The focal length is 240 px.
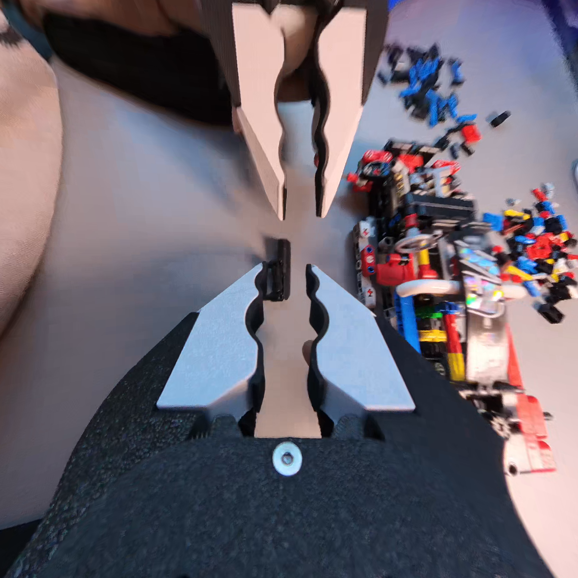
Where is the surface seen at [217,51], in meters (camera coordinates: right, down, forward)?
(-0.036, -0.119, 0.122)

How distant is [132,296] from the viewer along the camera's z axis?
16.9cm

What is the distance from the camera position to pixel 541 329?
0.213 meters

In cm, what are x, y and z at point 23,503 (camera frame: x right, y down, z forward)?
(-14.5, 11.7, 13.2)

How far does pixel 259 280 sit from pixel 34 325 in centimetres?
15.6

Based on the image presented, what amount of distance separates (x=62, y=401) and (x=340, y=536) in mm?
184

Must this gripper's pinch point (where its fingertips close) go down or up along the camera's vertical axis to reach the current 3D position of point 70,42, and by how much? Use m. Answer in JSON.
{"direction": "up", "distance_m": 0.183}

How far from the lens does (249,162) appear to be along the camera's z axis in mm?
212

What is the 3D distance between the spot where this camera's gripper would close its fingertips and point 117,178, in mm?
156

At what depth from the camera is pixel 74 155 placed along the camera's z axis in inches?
7.42

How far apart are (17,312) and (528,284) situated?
1.299ft

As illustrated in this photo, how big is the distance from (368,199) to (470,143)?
0.492 ft

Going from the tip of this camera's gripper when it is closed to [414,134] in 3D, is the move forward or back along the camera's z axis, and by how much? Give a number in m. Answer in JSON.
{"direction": "forward", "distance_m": 0.097}

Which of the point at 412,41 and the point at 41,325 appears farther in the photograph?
the point at 412,41

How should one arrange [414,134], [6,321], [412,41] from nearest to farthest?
[6,321] → [414,134] → [412,41]

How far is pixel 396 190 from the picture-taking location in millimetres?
188

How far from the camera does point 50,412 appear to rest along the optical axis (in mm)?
145

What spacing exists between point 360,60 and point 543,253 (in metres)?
0.244

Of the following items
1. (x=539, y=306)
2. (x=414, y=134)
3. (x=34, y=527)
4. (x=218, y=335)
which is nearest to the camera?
(x=218, y=335)

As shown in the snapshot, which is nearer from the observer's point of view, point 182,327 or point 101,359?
point 182,327

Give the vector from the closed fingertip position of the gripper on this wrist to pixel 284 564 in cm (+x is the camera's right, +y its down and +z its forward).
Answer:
(-0.1, 5.7, -11.5)

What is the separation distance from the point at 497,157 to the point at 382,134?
0.131 metres

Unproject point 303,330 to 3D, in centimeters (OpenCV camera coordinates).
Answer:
(1.1, 3.1, 18.1)

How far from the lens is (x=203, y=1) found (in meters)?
0.115

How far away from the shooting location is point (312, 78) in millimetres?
143

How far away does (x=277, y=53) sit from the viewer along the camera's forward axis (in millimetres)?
125

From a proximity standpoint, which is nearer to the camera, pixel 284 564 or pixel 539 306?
pixel 284 564
